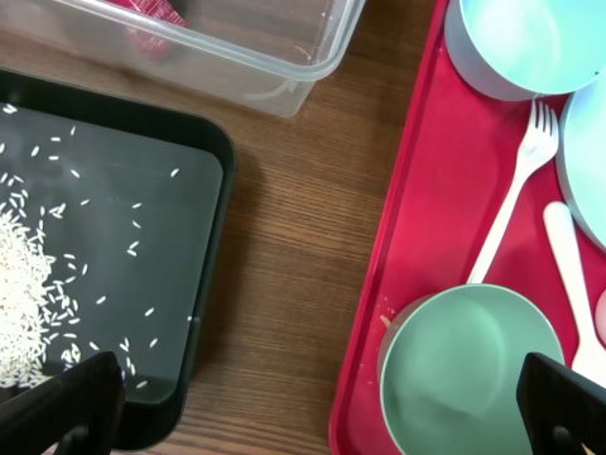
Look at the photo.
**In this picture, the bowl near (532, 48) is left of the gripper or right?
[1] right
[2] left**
[1]

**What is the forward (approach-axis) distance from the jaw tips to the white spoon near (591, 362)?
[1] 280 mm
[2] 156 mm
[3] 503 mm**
[2]

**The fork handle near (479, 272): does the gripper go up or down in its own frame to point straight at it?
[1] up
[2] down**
[2]

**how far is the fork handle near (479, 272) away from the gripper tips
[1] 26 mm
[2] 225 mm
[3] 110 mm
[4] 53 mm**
[2]

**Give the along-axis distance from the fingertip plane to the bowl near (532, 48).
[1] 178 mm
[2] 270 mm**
[2]

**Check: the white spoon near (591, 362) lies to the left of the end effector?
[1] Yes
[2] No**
[2]

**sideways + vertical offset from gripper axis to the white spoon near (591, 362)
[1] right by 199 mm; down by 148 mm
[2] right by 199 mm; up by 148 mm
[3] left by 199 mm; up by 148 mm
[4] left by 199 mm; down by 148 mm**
[1]

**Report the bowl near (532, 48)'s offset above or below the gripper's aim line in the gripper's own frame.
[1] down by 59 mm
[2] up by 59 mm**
[2]

